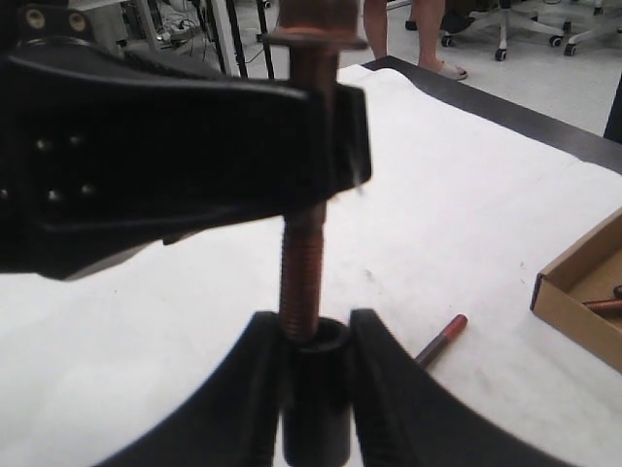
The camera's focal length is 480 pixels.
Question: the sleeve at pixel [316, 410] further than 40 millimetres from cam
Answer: Yes

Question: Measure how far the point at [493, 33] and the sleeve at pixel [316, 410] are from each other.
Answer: 3274 millimetres

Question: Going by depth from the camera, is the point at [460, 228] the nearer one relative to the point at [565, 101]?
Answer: Yes

